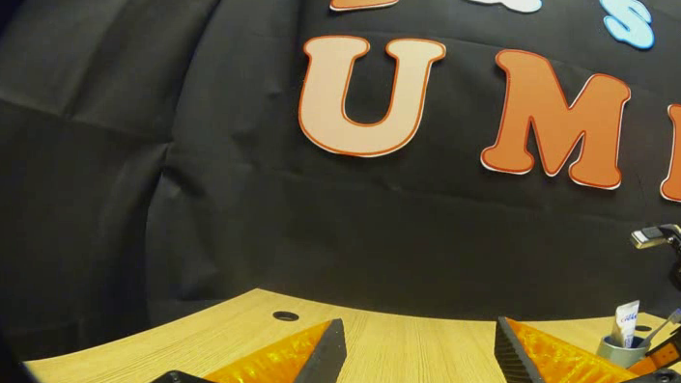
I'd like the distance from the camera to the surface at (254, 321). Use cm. 56.1 cm
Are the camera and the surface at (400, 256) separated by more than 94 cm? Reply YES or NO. NO
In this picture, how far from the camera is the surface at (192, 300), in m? 0.663 m
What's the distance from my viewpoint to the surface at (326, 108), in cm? 64.8 cm
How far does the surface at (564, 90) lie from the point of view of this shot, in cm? 52.2 cm
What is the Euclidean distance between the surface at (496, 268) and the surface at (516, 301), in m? 0.116 m
